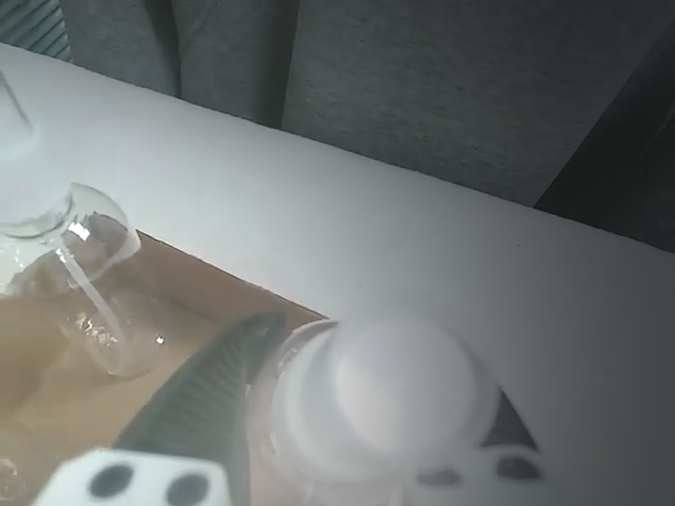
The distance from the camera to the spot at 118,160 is 29.2 centimeters.
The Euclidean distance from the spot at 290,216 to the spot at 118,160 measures 11.1 centimeters.
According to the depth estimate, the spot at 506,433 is 8.3 centimeters from the camera.
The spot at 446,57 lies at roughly 30.4 centimeters from the camera.
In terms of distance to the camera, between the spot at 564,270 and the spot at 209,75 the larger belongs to the spot at 209,75.
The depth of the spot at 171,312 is 23.8 centimeters.
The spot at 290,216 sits 28.6 centimeters from the camera.
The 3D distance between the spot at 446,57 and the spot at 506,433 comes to 27.3 centimeters.
